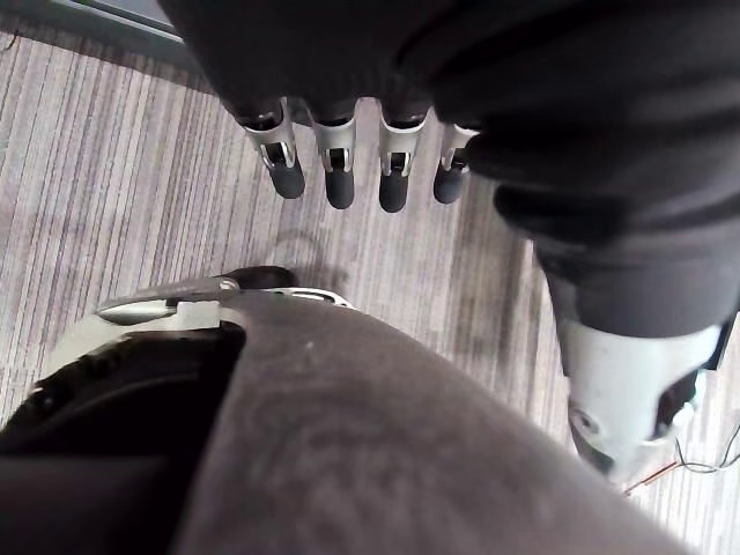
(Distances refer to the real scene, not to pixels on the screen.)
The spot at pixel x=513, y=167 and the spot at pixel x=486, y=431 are 5 cm apart.
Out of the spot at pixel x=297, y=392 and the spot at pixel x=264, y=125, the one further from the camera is the spot at pixel x=264, y=125.
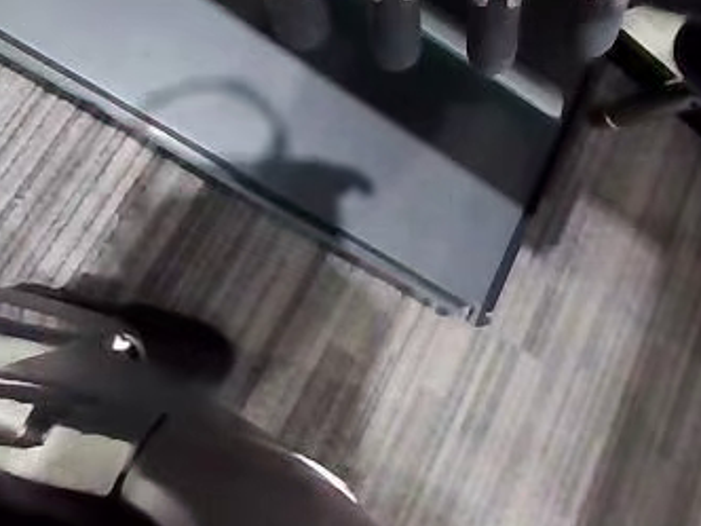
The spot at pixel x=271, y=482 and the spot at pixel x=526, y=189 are 45 cm apart.
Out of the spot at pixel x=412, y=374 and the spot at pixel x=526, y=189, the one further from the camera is the spot at pixel x=412, y=374.
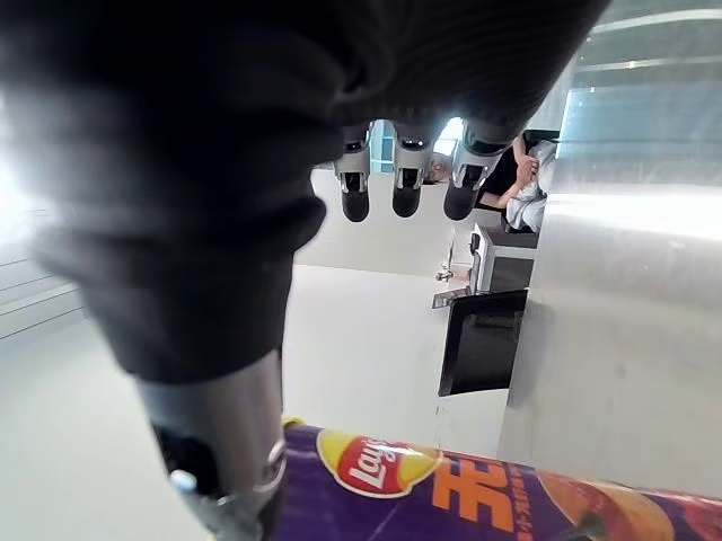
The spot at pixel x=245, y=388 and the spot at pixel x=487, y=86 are 8 cm apart.
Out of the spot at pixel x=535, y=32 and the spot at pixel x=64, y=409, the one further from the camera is the spot at pixel x=64, y=409.
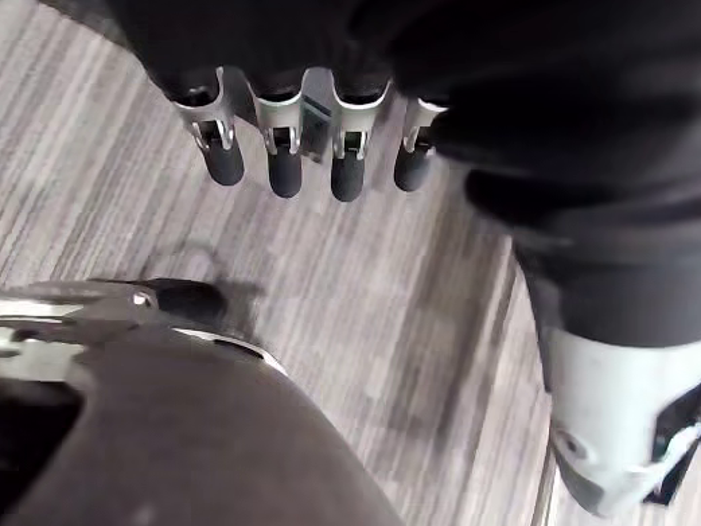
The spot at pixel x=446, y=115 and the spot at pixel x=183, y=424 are 9 cm apart.
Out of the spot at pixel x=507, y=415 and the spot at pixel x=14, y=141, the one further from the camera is the spot at pixel x=507, y=415.
